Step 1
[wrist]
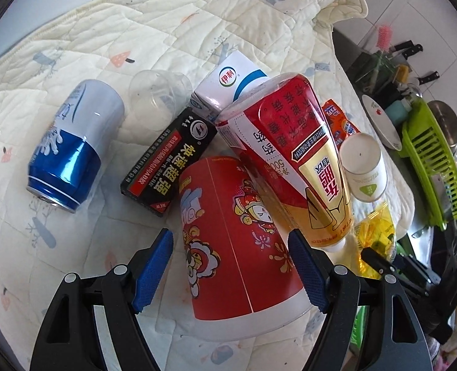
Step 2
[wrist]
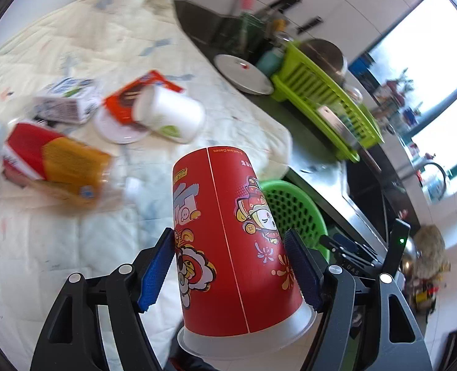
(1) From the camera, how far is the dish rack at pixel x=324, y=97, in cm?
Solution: 44.7
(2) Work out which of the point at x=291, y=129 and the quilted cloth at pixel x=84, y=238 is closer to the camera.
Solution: quilted cloth at pixel x=84, y=238
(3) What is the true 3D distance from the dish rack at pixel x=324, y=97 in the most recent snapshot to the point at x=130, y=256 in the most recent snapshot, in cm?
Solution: 57.0
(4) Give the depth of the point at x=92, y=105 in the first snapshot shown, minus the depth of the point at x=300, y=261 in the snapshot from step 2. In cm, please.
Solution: 3.1
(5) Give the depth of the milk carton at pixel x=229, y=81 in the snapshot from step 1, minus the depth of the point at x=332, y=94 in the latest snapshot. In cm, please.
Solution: -27.6
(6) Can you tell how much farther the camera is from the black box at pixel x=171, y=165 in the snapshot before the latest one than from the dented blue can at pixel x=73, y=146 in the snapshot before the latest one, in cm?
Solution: 5.5
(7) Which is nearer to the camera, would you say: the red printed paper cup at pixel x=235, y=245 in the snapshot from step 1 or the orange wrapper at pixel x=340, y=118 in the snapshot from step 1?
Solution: red printed paper cup
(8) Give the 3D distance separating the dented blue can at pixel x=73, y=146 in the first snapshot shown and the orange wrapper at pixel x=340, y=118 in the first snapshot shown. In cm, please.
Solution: 29.8
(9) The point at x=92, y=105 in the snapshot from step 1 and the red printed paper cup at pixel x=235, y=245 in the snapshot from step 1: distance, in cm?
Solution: 15.3
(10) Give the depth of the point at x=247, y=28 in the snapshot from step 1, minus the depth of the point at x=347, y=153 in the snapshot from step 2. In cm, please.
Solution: -30.4
